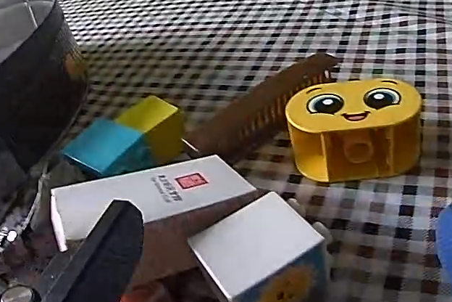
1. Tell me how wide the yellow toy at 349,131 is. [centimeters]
5.9 cm
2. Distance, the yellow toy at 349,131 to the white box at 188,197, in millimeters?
72 mm
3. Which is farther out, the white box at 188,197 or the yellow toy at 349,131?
the yellow toy
